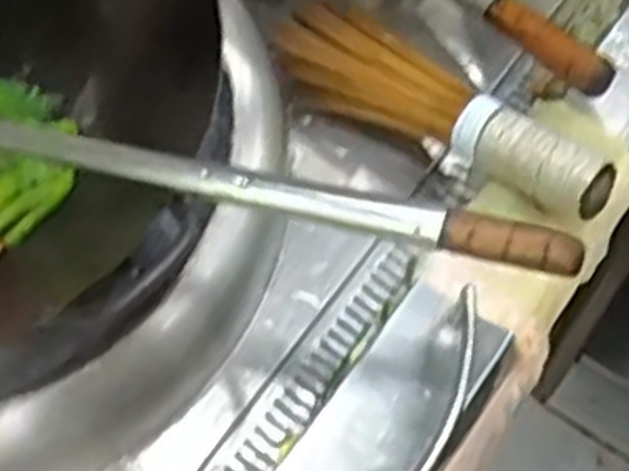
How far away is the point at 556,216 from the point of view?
75.2 centimetres

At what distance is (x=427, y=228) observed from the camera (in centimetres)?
55.8

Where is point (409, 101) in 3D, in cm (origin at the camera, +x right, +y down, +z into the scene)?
(7.4, -10.4, 77.9)

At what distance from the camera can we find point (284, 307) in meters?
0.778

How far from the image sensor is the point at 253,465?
0.736 m

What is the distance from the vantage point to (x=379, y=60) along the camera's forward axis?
0.799 meters

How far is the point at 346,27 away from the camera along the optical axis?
2.665 feet

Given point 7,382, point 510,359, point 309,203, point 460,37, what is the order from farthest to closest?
point 460,37 → point 510,359 → point 7,382 → point 309,203

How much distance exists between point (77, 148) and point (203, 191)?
0.282ft

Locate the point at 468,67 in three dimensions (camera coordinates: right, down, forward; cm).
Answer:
(13.6, -14.8, 88.0)

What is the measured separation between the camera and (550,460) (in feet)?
4.443

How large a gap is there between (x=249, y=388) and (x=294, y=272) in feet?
0.310

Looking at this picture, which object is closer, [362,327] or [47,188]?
[47,188]

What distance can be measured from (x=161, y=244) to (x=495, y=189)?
10.37 inches

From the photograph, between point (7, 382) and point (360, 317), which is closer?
point (7, 382)

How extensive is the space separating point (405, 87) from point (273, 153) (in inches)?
4.62

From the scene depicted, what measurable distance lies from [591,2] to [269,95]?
12.49 inches

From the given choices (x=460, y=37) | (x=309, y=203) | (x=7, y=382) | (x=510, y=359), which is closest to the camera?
(x=309, y=203)

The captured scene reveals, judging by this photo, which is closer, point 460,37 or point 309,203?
point 309,203

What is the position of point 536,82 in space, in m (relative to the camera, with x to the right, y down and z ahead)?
(0.197, -0.136, 0.884)

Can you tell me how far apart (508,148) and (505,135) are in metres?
0.019

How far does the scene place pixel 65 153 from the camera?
0.611 metres

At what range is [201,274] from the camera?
762 mm
